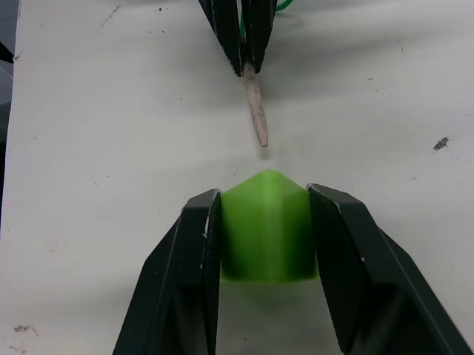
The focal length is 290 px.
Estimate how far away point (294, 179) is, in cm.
10.3
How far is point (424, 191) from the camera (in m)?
0.10
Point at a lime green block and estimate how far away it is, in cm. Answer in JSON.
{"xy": [269, 240], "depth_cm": 7.8}
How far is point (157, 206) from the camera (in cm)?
10.2
